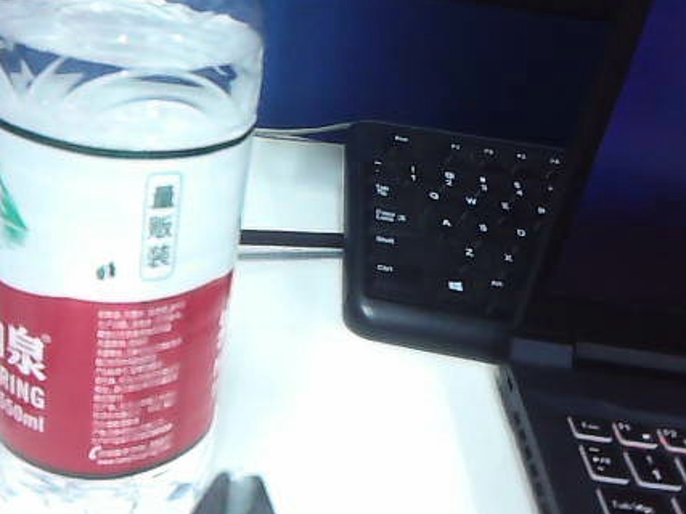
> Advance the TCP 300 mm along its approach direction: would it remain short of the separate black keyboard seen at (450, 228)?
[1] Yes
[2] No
[2]
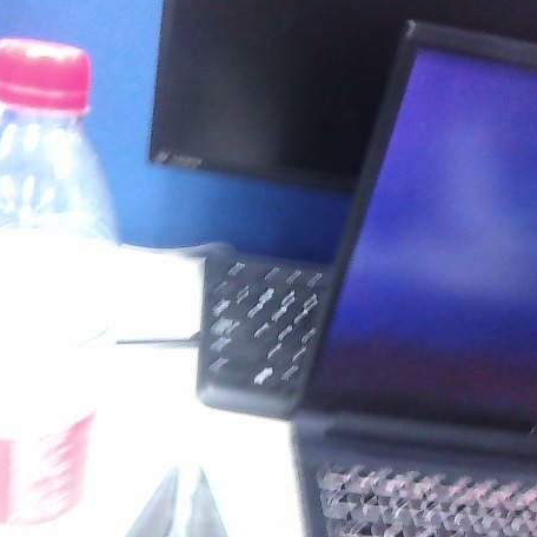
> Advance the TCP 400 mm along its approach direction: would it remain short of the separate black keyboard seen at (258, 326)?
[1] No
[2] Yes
[1]
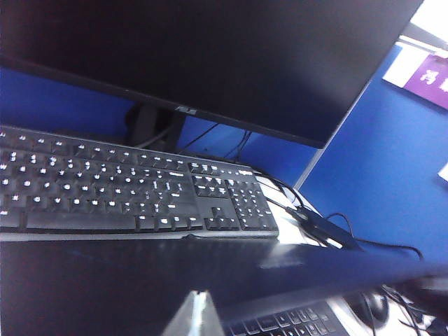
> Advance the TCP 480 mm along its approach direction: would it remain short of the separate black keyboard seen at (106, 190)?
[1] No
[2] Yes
[1]
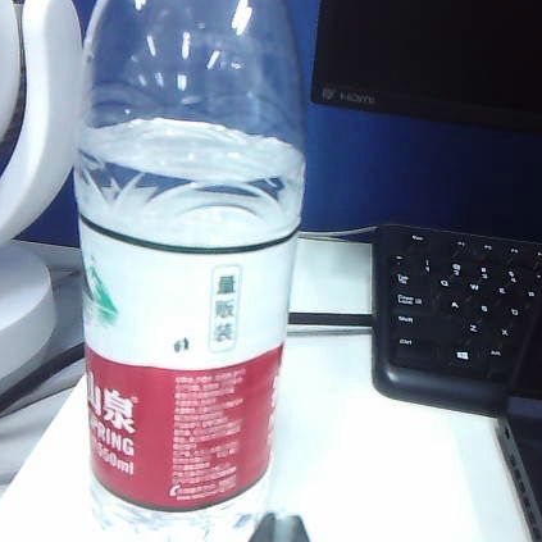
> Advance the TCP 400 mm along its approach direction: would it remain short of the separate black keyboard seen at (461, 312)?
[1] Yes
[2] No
[2]
